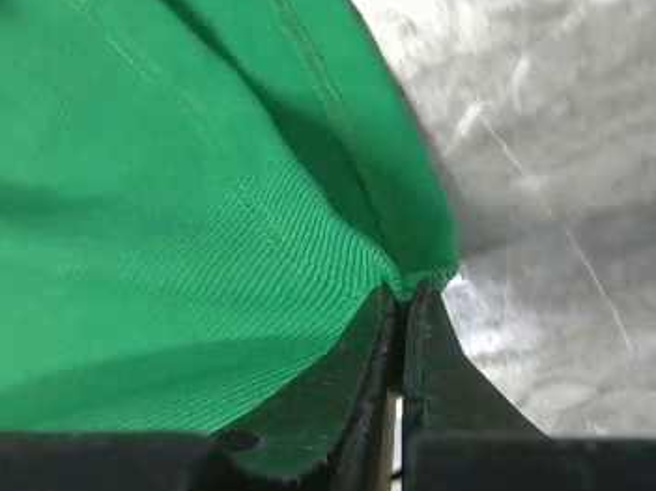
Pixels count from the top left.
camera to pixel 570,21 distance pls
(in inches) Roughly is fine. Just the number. 6
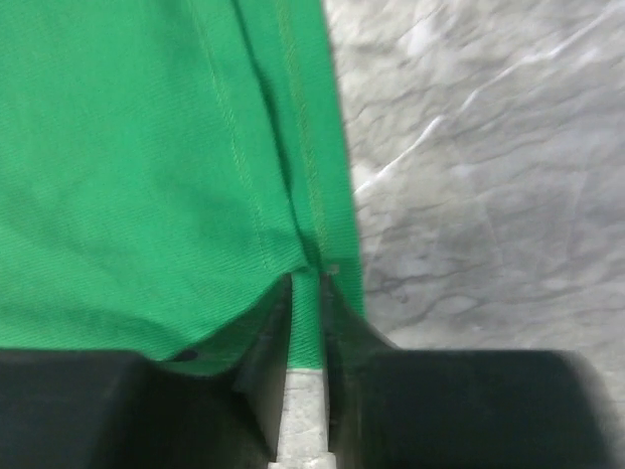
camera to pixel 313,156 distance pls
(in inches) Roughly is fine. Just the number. 6
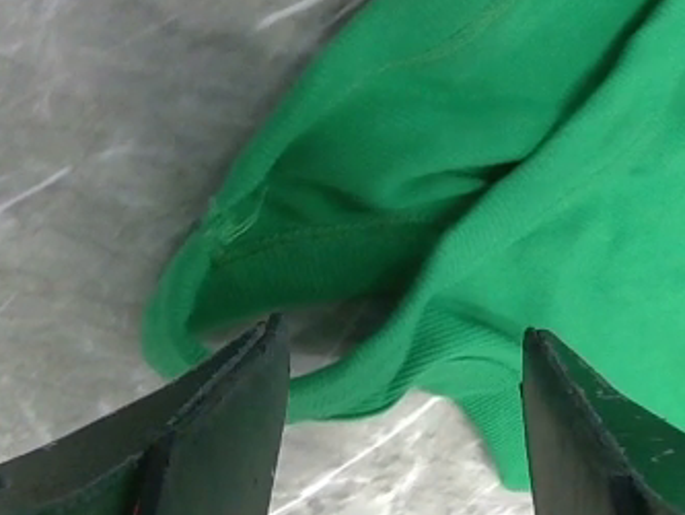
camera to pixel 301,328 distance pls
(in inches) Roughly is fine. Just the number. 9
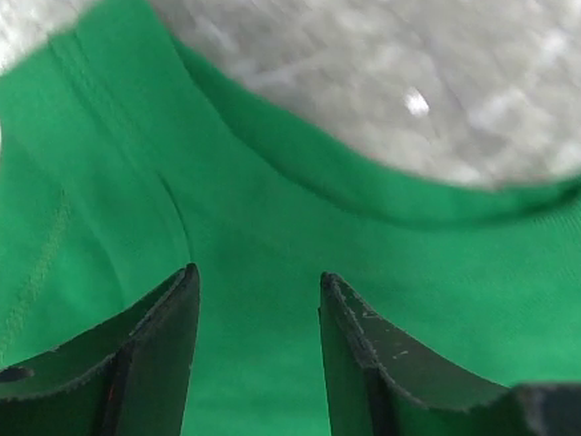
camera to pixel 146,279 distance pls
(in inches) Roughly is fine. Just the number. 7
